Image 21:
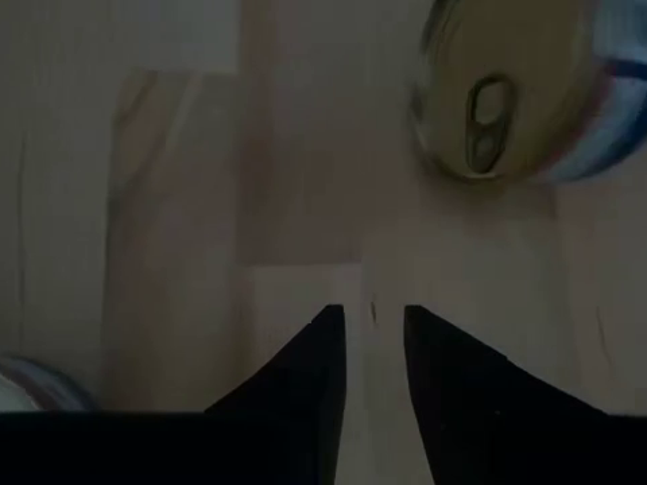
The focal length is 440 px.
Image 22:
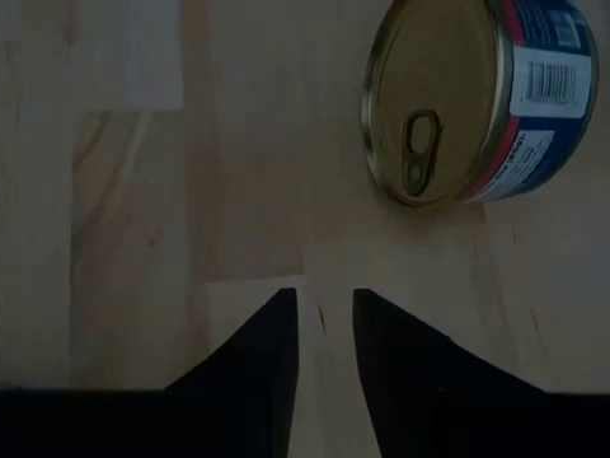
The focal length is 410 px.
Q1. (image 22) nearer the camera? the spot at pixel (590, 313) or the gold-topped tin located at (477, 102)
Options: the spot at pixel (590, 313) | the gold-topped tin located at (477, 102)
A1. the gold-topped tin located at (477, 102)

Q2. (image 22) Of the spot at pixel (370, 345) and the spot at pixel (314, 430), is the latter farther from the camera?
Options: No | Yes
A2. Yes

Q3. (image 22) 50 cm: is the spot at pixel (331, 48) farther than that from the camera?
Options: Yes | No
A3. No

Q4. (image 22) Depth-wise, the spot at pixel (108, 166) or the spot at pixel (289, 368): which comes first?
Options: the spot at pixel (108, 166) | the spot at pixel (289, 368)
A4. the spot at pixel (289, 368)

